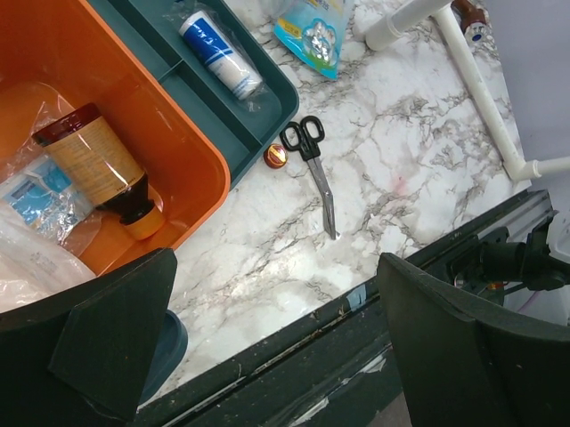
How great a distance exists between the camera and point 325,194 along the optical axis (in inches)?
16.04

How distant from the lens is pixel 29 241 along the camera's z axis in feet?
0.737

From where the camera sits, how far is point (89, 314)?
0.284 ft

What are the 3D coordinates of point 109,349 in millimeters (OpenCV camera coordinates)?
(-50, 37, 96)

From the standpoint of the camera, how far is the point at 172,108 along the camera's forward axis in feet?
0.637

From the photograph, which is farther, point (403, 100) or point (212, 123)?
point (403, 100)

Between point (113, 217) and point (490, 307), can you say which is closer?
point (490, 307)

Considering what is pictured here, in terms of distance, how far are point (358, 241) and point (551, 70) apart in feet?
1.926

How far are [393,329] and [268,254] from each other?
0.799 ft

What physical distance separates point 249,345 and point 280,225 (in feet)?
0.409

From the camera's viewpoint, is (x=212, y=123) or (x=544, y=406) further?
(x=212, y=123)

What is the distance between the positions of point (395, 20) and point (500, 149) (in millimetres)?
364

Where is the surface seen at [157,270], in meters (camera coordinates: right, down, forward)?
(-0.049, 0.020, 0.131)

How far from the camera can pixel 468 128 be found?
24.11 inches

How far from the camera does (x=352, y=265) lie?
1.393 feet

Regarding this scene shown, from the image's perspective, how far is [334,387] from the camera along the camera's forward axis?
0.390m

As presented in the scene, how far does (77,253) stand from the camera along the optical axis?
25.4cm
